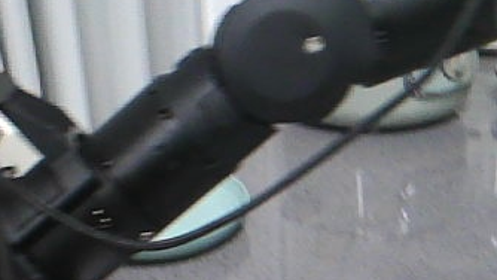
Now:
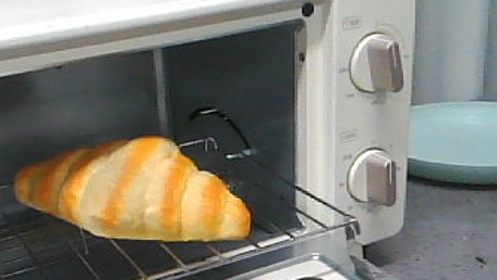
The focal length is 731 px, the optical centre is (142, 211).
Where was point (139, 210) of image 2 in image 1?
out of view
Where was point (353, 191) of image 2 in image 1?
out of view
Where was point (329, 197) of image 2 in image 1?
out of view
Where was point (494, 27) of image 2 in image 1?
hidden
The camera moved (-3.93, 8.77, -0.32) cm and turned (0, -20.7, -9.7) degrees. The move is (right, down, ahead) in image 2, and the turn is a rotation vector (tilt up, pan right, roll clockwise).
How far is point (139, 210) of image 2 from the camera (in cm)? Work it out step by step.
Match in image 1: out of view, so can't triangulate
Estimated depth ≈ 39.9 cm
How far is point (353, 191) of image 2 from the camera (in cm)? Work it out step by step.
Match in image 1: out of view, so can't triangulate
Estimated depth ≈ 45.6 cm
